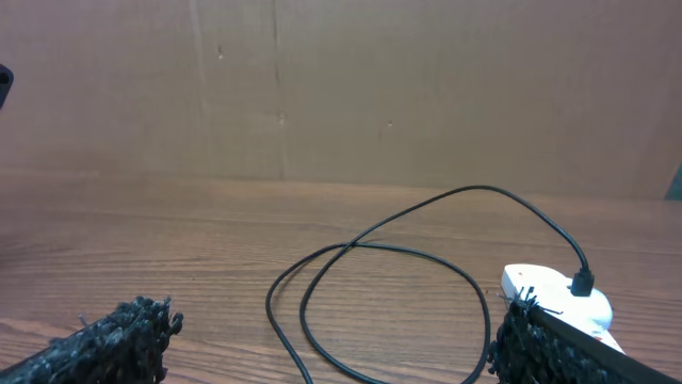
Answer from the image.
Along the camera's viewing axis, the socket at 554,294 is 290mm out.
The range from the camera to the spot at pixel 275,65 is 581mm.
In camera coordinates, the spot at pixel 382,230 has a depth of 492mm.
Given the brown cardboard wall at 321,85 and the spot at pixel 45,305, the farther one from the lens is the brown cardboard wall at 321,85.
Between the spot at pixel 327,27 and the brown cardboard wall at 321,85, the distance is 91mm.
